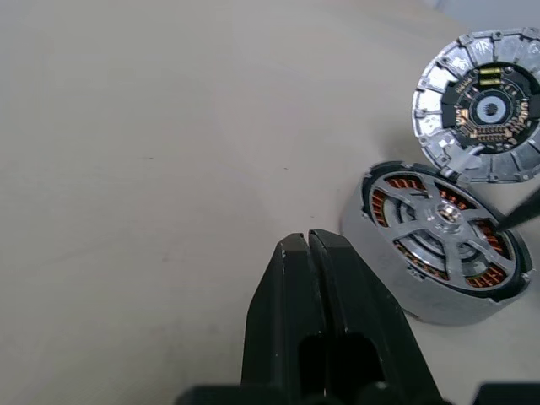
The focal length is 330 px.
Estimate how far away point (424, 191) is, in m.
0.183
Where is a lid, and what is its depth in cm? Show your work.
Location: (477, 94)
Opposite edges: (476, 32), (476, 181)
Size in the image = 181 - 32 = 149 px
Actual size ≈ 8.2 cm
Distance = focal length * actual size / size in the image = 330 * 8.2 / 149 = 18.2 cm
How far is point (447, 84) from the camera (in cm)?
19.0
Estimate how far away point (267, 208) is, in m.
0.174
